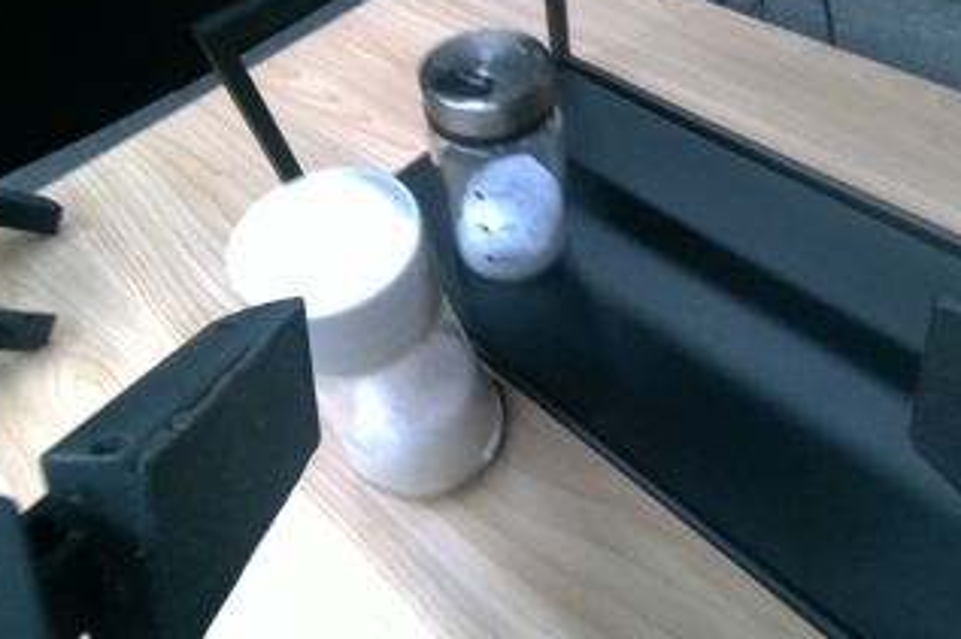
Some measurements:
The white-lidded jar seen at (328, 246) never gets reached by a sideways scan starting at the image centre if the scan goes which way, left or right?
right
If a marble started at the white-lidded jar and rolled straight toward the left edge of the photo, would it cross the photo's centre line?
no
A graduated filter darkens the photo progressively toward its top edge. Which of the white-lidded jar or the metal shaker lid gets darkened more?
the metal shaker lid
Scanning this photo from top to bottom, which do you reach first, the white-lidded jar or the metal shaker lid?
the metal shaker lid
